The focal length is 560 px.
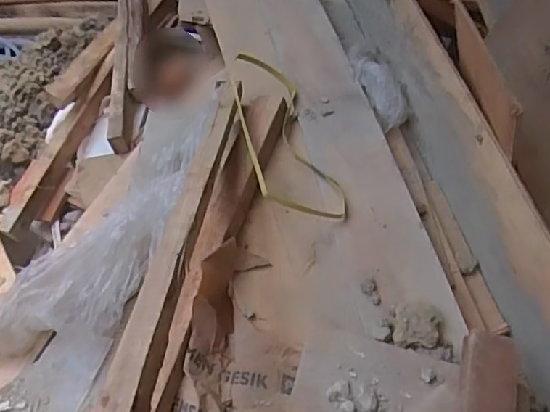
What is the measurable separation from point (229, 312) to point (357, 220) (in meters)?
0.246

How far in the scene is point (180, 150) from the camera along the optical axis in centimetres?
111.2

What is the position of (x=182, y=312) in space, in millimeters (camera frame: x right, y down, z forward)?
(-135, 155, 811)

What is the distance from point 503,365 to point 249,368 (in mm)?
338

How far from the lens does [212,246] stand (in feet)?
2.905

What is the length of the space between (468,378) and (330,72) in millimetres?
670

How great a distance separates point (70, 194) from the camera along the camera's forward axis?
139.9 centimetres

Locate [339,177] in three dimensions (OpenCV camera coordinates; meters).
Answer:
(0.109, -0.048, 0.931)

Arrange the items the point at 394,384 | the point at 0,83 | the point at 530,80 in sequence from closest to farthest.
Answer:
the point at 394,384, the point at 530,80, the point at 0,83

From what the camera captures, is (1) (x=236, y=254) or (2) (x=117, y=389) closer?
(2) (x=117, y=389)

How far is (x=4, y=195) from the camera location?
5.012ft

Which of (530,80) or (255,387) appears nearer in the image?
(255,387)

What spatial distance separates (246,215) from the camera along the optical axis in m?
0.939

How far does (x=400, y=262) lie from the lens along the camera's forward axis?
844mm

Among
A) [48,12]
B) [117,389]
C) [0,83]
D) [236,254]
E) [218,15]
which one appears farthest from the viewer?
[48,12]

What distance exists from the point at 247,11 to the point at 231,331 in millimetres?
786

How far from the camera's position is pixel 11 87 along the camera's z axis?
1670 millimetres

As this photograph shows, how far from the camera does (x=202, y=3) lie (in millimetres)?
1372

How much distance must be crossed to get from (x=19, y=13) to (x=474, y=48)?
7.611 ft

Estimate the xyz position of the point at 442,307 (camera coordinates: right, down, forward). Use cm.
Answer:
(24.3, 14.6, 80.3)

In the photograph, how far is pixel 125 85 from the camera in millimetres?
1420

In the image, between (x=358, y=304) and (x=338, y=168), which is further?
(x=338, y=168)

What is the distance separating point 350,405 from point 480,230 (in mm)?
370
